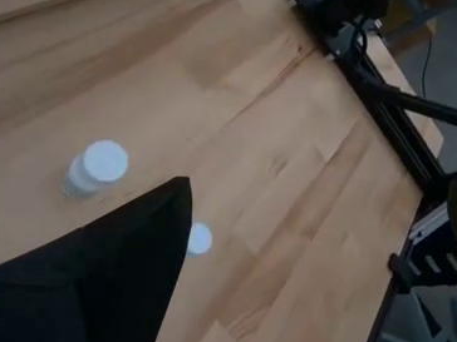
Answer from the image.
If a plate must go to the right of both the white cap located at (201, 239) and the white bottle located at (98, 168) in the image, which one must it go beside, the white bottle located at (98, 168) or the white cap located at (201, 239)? The white cap.
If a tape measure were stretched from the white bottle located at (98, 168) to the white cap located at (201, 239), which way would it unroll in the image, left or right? Right.
